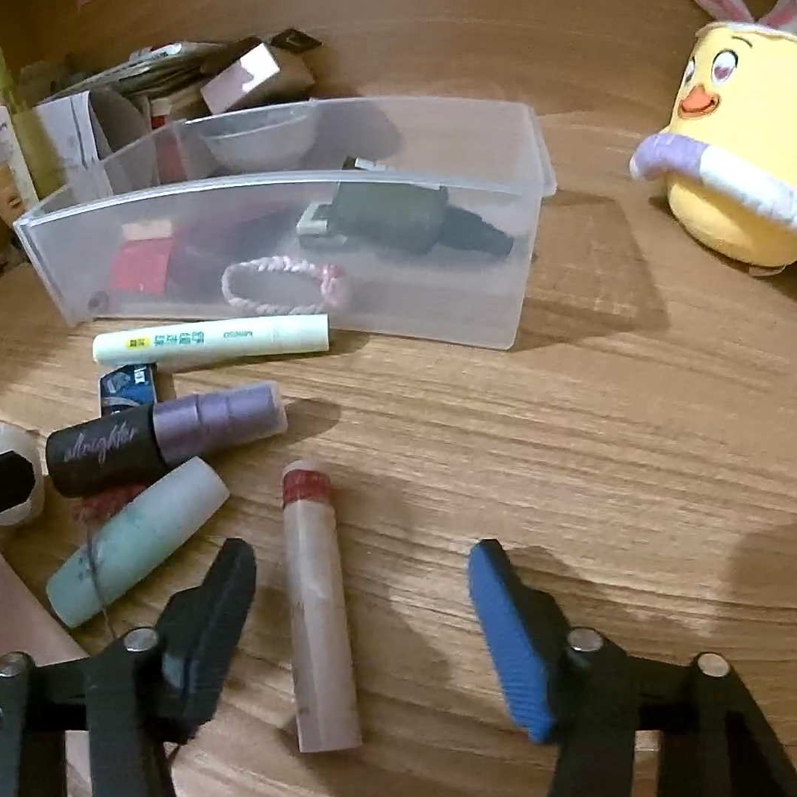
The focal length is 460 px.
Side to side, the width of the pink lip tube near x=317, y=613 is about 0.6 inches.
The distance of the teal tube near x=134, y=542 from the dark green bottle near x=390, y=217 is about 5.3 inches.
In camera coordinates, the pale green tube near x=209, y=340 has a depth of 7.1 inches.
